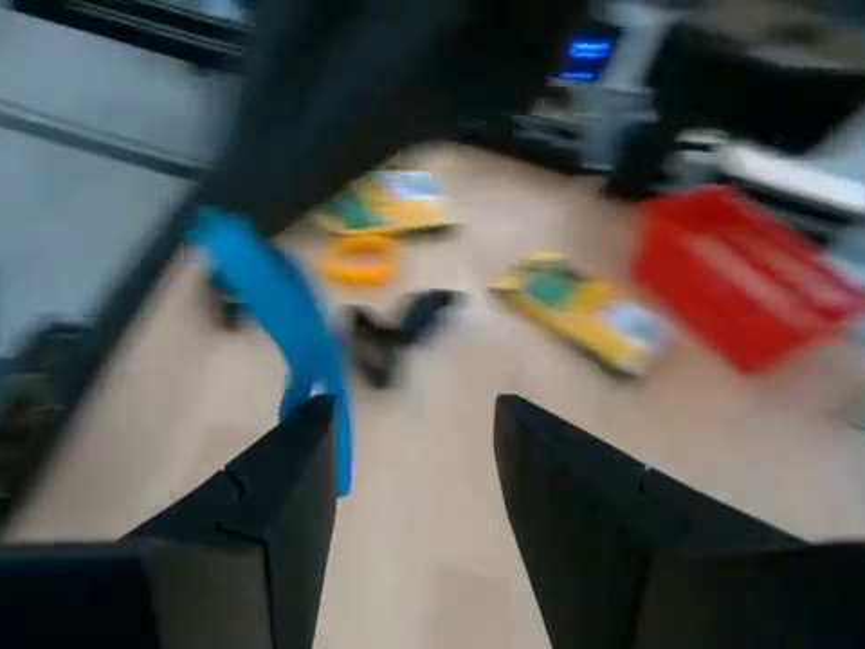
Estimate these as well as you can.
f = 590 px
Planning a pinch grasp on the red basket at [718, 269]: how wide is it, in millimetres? 149 millimetres.
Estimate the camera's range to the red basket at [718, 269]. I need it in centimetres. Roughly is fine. 41 centimetres.
